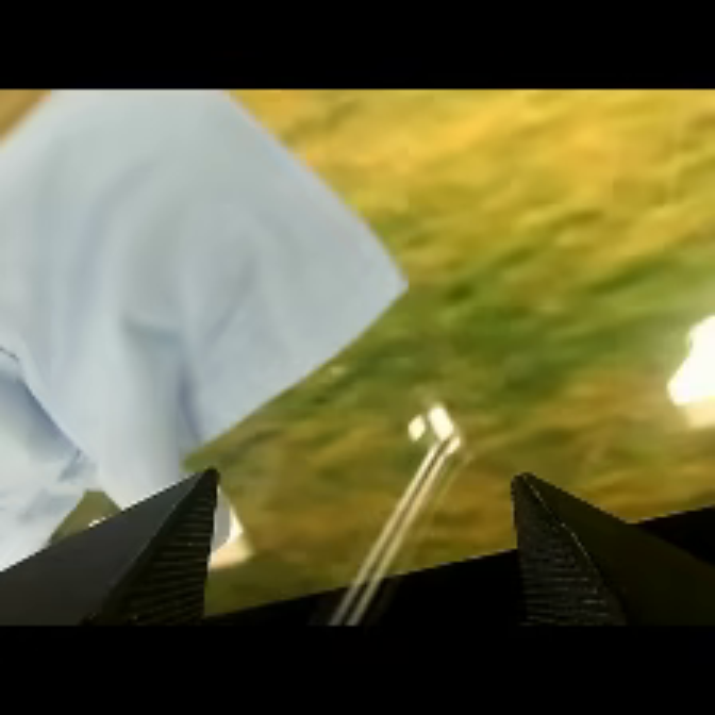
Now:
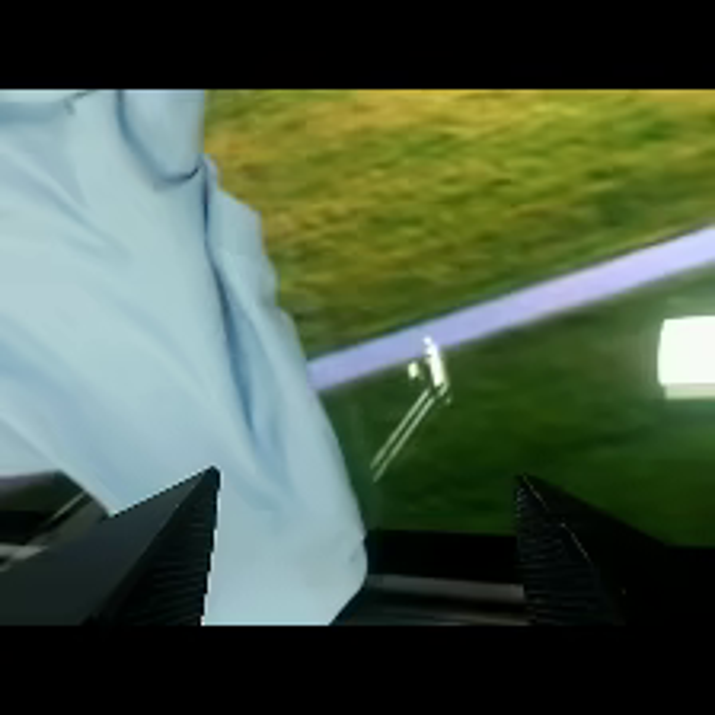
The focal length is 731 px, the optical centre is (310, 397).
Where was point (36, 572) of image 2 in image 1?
on the gripper
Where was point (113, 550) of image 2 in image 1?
on the gripper
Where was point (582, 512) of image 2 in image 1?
on the gripper
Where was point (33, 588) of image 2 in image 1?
on the gripper
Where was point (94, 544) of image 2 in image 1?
on the gripper
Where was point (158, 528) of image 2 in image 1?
on the gripper
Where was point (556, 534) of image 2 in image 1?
on the gripper
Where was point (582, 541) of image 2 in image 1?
on the gripper
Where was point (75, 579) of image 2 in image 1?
on the gripper
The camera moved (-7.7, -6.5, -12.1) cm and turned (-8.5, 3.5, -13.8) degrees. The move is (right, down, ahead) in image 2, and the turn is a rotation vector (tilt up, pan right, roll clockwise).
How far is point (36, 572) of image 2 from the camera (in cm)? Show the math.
In image 1: it moves with the camera, so can't triangulate
Depth ≈ 11.8 cm
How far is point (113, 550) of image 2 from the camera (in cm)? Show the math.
In image 1: it moves with the camera, so can't triangulate
Depth ≈ 12.9 cm
